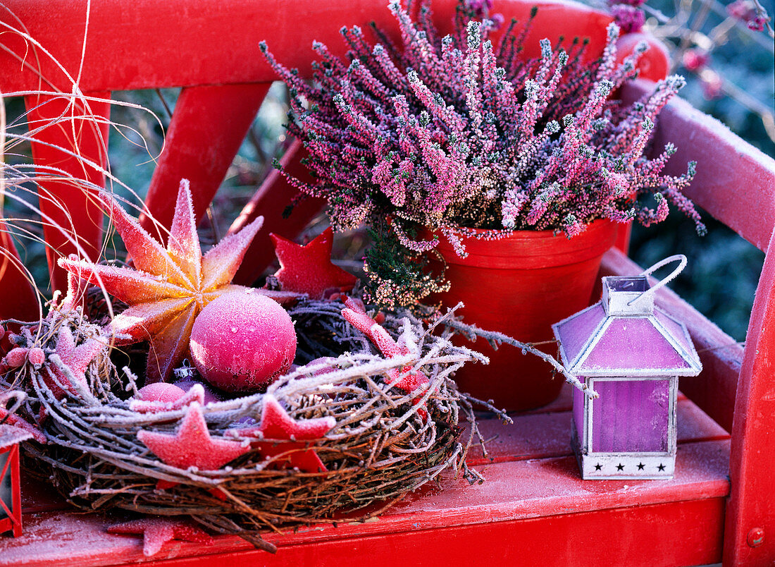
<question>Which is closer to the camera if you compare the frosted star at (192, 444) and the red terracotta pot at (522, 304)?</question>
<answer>frosted star</answer>
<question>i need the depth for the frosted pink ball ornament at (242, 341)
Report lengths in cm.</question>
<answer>77.4</answer>
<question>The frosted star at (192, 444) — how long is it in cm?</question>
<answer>7.1</answer>
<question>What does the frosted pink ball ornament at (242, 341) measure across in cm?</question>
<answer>7.5</answer>
